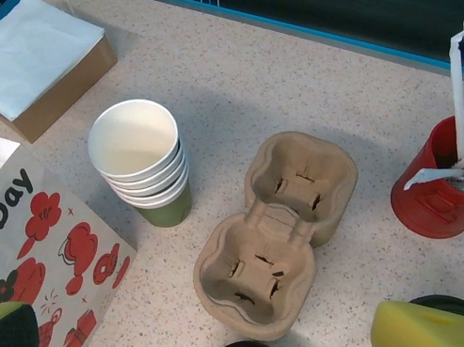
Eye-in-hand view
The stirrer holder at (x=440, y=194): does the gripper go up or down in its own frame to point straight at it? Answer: Down.
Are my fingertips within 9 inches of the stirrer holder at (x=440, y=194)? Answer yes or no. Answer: No.
